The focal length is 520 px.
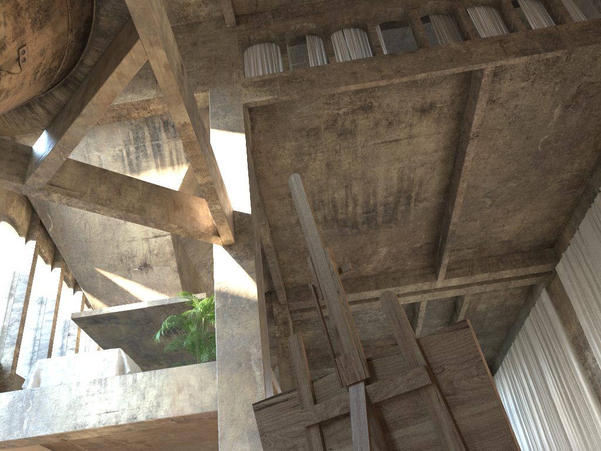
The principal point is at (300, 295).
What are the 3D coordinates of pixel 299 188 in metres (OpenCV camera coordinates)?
(0.00, -0.32, 1.54)

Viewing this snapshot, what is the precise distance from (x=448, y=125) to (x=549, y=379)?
9994mm

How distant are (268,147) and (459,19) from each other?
175 inches

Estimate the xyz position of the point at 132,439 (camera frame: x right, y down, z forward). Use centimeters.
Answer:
(-297, 255, 913)

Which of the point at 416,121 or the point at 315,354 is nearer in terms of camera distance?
the point at 416,121

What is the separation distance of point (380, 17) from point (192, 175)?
4.90m

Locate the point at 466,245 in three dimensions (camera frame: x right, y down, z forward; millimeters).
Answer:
(4778, -1443, 14864)

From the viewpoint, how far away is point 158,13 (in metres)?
4.97

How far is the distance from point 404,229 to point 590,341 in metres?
5.79

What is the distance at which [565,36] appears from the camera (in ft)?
30.2

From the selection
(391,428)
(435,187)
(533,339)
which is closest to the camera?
(391,428)

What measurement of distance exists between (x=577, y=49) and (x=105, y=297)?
32.4 feet

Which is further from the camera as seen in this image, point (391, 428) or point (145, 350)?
point (145, 350)

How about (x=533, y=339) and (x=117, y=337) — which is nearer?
(x=117, y=337)

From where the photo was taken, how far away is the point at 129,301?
407 inches

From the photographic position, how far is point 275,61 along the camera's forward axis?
1032cm

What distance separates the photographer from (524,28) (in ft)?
31.0

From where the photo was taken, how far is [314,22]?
33.6 ft

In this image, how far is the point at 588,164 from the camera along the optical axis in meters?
12.5

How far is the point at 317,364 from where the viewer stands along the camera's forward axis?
20.2 m

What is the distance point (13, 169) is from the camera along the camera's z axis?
6254 mm

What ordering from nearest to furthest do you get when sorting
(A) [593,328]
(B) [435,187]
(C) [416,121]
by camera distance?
(C) [416,121] → (B) [435,187] → (A) [593,328]

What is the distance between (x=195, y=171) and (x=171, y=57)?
4.69 ft
